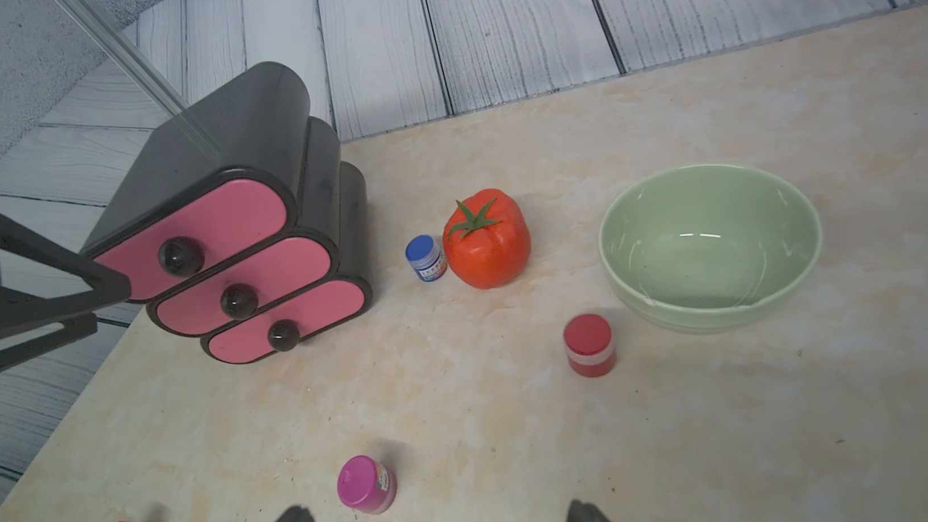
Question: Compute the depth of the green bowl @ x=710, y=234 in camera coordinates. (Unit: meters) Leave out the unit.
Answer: 0.271

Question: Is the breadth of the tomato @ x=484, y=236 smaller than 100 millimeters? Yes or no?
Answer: Yes

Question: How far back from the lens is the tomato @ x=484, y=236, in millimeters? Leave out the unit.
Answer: 305

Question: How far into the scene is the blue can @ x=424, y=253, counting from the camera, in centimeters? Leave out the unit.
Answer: 36.8

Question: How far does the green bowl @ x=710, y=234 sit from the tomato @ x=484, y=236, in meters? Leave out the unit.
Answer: 0.162

